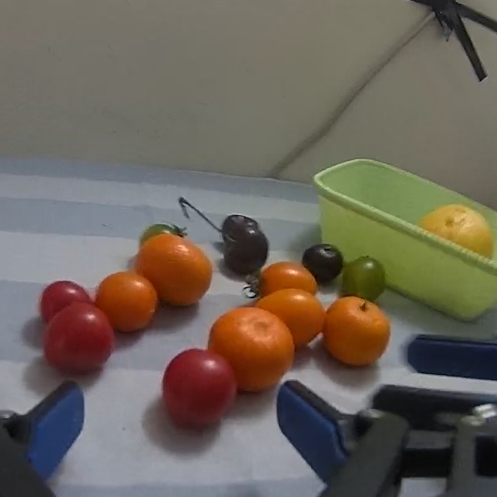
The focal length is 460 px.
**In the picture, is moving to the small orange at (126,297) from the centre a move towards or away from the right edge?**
Away from

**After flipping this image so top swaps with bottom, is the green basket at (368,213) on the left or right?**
Right

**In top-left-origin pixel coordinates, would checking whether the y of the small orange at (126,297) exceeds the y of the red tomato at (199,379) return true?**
No

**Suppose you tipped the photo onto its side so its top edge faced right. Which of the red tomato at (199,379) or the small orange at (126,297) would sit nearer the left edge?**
The red tomato

